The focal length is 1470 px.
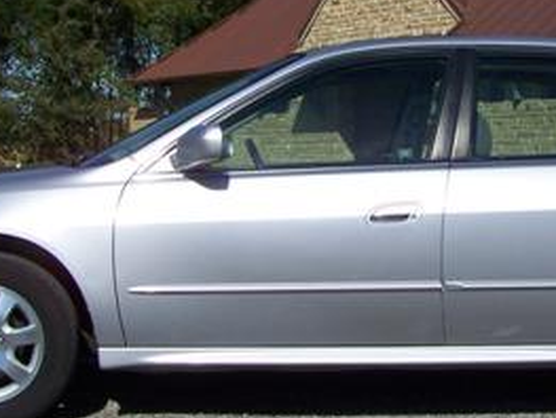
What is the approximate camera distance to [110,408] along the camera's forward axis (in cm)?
674

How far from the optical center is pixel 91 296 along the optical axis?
6182mm

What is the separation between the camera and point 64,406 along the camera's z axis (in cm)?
679

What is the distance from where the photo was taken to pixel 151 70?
36790 millimetres

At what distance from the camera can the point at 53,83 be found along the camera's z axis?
1552 inches

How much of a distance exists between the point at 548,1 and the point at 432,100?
68.0ft

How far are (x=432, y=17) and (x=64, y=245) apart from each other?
23113 mm

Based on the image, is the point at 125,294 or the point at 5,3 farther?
the point at 5,3

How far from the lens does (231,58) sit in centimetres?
3404

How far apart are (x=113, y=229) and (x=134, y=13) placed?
36.0 meters

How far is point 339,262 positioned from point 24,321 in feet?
4.41

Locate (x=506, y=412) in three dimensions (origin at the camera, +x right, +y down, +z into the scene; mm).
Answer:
(1016, 907, 6551)

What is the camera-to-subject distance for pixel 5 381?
6303 mm

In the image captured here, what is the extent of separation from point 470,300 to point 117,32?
37.4 meters

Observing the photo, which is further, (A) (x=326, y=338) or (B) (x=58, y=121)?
(B) (x=58, y=121)

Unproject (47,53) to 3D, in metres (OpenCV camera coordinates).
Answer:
(-6.12, -4.14, 39.26)

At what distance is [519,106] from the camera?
6722 millimetres

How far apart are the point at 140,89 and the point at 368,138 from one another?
34135 millimetres

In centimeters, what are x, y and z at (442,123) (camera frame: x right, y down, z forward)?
(72, -37, 637)

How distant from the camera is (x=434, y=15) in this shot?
93.6 feet
